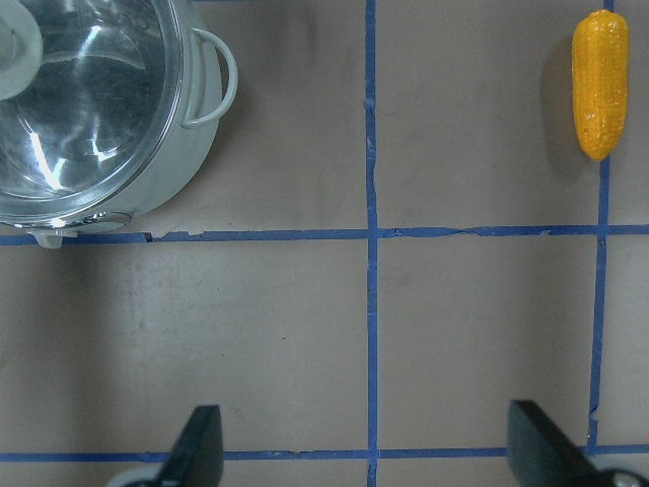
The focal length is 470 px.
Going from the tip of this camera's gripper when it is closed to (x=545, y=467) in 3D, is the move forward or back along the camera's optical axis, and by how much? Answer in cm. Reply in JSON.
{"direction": "back", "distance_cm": 3.9}

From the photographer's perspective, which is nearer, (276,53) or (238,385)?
(276,53)

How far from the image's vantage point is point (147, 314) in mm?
490

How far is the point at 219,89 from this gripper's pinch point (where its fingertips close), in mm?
322

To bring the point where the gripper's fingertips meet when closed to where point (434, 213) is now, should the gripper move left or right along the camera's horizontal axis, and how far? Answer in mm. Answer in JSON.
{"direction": "right", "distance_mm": 95}

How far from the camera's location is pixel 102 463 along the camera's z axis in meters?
0.506

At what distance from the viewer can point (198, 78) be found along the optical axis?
1.169ft

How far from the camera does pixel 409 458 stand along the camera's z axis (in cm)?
50.5

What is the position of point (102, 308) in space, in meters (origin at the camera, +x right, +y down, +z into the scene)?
(-0.238, 0.072, 0.489)

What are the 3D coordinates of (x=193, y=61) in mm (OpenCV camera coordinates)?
(-102, -133, 348)

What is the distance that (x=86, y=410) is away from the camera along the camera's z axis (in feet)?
1.641

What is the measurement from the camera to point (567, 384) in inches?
19.54

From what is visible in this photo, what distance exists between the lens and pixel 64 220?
358 mm

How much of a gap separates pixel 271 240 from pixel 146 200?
0.131 meters

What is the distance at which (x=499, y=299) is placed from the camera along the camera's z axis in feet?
1.601

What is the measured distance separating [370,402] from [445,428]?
8.6 centimetres

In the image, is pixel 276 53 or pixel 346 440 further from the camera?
pixel 346 440

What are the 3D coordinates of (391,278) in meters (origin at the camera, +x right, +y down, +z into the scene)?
(0.064, 0.040, 0.486)

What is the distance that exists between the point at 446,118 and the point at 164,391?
40.8 cm

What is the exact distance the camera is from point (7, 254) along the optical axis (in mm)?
485

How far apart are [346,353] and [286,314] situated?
7.6 cm

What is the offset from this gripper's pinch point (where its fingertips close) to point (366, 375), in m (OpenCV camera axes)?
(0.027, 0.083, 0.336)

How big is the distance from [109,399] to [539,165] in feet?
1.678

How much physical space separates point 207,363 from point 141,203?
0.191 meters
